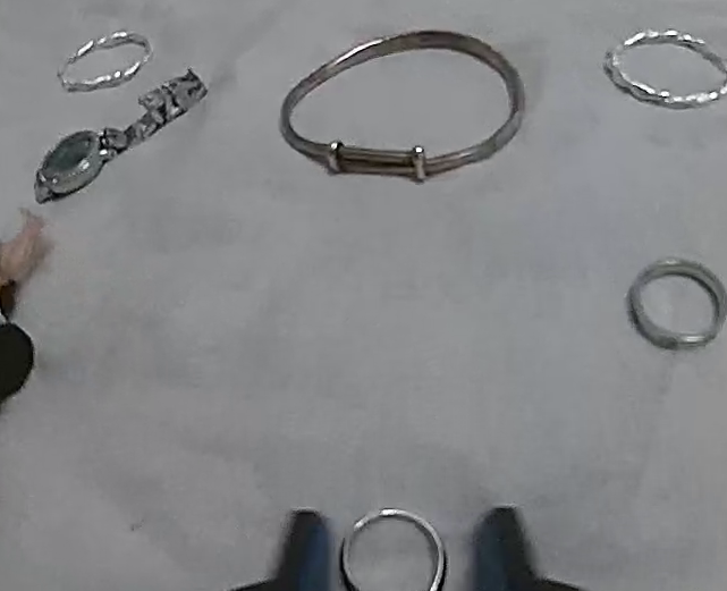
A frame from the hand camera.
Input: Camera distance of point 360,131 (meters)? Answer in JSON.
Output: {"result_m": 0.19}
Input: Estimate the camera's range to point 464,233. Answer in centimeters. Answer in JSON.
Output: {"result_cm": 16}
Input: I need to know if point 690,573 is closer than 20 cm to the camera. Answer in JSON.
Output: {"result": true}
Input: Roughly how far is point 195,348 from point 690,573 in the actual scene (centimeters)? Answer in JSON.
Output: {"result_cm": 11}
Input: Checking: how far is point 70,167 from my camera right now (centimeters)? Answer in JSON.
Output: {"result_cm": 21}
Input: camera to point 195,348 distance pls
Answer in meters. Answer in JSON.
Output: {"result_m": 0.15}
